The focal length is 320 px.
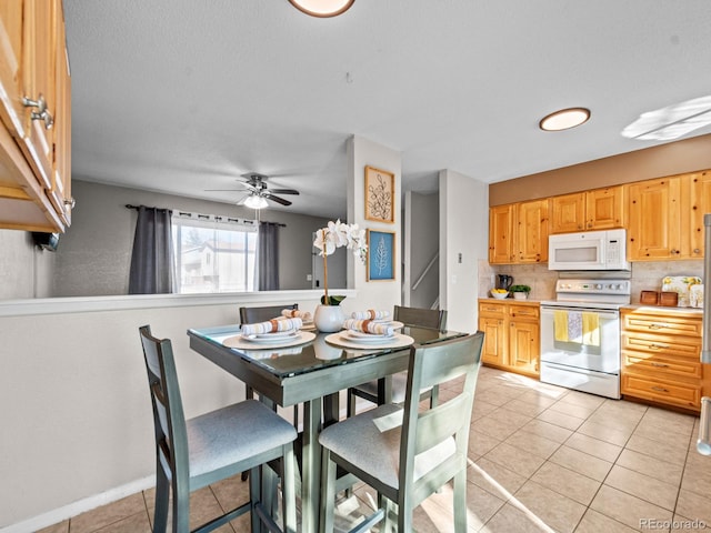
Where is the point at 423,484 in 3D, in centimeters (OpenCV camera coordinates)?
(22, 71, 105)

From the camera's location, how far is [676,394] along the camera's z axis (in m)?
2.76

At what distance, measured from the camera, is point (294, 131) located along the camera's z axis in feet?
9.13

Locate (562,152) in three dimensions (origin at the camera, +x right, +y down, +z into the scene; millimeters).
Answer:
(2116, -1163, 3295)

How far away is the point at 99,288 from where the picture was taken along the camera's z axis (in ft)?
14.2

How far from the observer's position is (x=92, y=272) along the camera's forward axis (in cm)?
427

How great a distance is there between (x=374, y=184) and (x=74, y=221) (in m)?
3.98

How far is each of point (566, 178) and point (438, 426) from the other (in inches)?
147

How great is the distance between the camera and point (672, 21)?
1548mm

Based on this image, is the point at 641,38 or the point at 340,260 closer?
the point at 641,38

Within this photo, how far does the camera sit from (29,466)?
152 cm

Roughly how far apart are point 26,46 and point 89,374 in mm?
1627

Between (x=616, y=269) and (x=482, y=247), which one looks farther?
(x=482, y=247)

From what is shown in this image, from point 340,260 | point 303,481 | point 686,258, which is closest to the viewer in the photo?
point 303,481

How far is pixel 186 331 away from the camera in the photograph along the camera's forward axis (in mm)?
1972

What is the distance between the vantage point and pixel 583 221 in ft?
11.7

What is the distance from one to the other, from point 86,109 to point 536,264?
482cm

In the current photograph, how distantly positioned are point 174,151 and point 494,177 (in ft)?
12.2

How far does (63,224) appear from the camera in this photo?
4.53ft

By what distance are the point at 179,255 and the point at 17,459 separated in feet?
12.6

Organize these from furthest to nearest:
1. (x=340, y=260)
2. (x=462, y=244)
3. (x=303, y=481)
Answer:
1. (x=340, y=260)
2. (x=462, y=244)
3. (x=303, y=481)

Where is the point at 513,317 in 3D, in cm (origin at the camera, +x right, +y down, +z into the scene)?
(189, 60, 385)

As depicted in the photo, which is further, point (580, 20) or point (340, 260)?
point (340, 260)
